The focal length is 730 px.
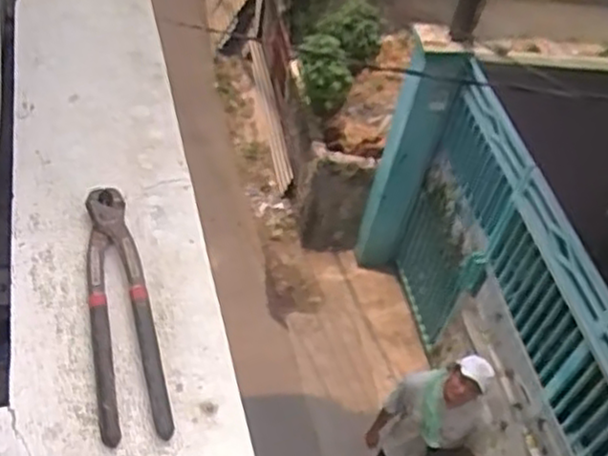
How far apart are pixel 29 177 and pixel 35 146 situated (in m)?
0.04

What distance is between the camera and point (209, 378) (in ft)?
1.65

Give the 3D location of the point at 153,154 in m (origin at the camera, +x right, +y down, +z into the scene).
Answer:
(-0.139, -0.068, 0.659)

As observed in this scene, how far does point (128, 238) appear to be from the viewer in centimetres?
55.0

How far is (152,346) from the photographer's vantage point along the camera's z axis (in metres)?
0.50

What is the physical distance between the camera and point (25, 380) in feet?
1.53

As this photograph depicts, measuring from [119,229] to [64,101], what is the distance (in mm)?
204

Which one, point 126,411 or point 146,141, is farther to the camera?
point 146,141

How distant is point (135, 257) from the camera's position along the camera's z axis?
546 millimetres

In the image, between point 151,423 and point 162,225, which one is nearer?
point 151,423

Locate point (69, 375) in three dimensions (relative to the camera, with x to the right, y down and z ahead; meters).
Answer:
(-0.162, 0.101, 0.479)

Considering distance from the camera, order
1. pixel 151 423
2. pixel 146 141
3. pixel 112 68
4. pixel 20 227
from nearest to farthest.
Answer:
1. pixel 151 423
2. pixel 20 227
3. pixel 146 141
4. pixel 112 68

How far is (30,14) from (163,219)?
34.8cm

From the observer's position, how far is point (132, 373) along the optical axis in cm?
49.3

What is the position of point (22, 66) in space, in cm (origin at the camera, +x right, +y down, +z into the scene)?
(-28.2, -16.3, 70.7)

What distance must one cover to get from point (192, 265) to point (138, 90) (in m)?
0.23

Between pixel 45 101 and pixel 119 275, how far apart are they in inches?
9.66

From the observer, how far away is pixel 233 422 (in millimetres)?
483

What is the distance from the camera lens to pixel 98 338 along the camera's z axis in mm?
491

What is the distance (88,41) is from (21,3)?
105 millimetres

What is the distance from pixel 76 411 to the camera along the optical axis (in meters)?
0.46

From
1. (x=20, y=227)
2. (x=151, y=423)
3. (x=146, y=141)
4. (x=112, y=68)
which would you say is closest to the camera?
(x=151, y=423)

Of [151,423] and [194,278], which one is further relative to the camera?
[194,278]
